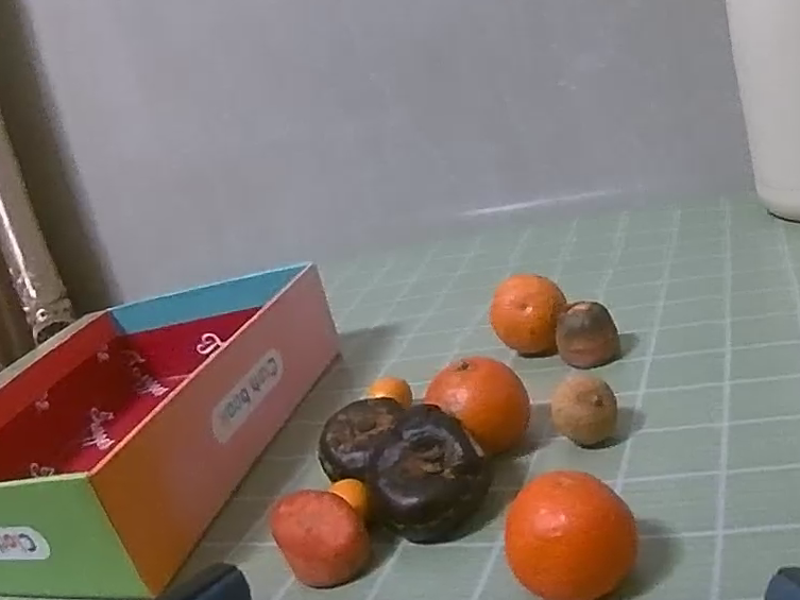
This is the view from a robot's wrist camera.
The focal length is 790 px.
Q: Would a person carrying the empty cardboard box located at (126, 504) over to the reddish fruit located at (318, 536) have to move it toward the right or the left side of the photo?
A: Right.
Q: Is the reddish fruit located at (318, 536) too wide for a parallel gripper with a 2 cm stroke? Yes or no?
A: Yes.
